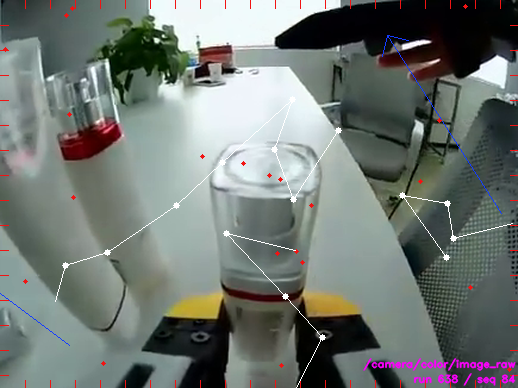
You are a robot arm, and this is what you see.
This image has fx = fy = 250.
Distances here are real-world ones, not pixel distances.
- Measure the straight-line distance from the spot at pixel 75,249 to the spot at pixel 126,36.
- The vector from the spot at pixel 75,249 to the spot at pixel 126,36 has a length of 866 millimetres.
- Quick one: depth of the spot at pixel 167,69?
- The z-distance from the camera to the spot at pixel 167,69 is 798 millimetres.
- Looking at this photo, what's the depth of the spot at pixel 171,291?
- The estimated depth of the spot at pixel 171,291 from the camera is 180 millimetres.
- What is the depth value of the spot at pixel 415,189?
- The distance from the camera to the spot at pixel 415,189 comes out to 1695 millimetres.
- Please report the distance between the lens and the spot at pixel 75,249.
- The depth at the spot at pixel 75,249 is 100 millimetres.
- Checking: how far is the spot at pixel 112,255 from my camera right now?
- Along the camera's viewing axis, the spot at pixel 112,255 is 141 millimetres out.
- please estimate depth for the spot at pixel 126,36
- The depth of the spot at pixel 126,36 is 648 millimetres.
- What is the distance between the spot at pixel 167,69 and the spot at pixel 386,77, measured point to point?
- Going straight from the spot at pixel 167,69 to the spot at pixel 386,77 covers 1174 millimetres.
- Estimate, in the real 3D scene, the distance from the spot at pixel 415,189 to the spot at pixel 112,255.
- The vector from the spot at pixel 415,189 to the spot at pixel 112,255 has a length of 2036 millimetres.
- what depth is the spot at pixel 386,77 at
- The range from the camera to the spot at pixel 386,77 is 1205 millimetres.
